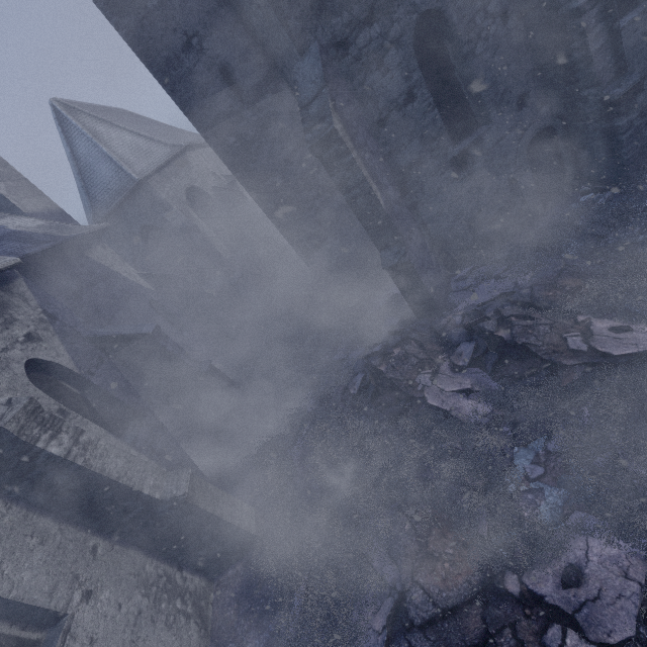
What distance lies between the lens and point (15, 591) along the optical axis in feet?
14.1

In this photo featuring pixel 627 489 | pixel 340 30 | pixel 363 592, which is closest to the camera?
pixel 627 489

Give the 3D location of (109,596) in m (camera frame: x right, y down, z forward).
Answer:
(-3.38, 4.32, 5.11)

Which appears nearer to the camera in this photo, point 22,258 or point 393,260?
point 393,260

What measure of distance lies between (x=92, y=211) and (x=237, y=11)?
10.3m

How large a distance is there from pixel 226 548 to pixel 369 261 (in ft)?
27.6

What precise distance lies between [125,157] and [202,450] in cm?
1241

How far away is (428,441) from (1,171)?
2247cm

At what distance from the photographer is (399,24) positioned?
6.20 metres

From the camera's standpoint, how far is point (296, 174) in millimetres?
9039

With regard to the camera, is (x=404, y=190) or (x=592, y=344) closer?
(x=592, y=344)

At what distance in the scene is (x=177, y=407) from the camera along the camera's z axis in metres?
9.59

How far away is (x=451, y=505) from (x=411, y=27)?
28.0 feet

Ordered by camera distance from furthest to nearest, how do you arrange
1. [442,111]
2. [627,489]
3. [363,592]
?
[442,111] > [363,592] > [627,489]

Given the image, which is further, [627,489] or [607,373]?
[607,373]

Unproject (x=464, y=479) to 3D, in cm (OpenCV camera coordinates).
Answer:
(217, 240, 497)

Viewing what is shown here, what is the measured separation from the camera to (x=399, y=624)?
410 cm

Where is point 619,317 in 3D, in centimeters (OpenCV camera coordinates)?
(480, -9, 525)

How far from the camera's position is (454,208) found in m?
7.94

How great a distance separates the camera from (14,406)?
188 inches

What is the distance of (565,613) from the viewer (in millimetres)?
3262

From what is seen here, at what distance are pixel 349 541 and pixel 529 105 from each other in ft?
31.9

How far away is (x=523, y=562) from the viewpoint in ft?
13.0
